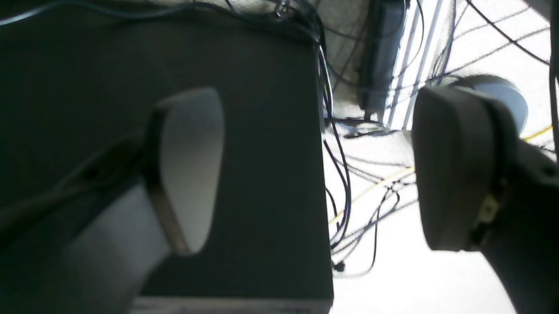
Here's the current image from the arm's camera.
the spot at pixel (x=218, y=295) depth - 23.8 centimeters
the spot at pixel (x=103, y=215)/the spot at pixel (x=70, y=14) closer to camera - the spot at pixel (x=103, y=215)
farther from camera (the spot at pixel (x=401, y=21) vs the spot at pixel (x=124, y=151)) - the spot at pixel (x=401, y=21)
